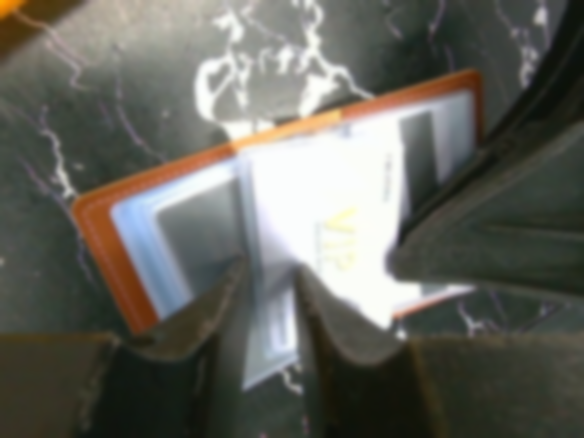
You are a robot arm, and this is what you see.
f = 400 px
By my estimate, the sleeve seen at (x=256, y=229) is 5.6 inches from the camera.
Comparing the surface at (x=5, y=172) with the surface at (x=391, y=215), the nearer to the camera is the surface at (x=5, y=172).
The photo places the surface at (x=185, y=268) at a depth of 5.7 inches.
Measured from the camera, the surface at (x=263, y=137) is 5.6 inches away.
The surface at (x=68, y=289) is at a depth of 5.4 inches.
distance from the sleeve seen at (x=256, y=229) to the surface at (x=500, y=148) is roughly 3.5 inches
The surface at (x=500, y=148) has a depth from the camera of 5.4 inches.
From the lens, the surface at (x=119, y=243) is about 5.3 inches away.
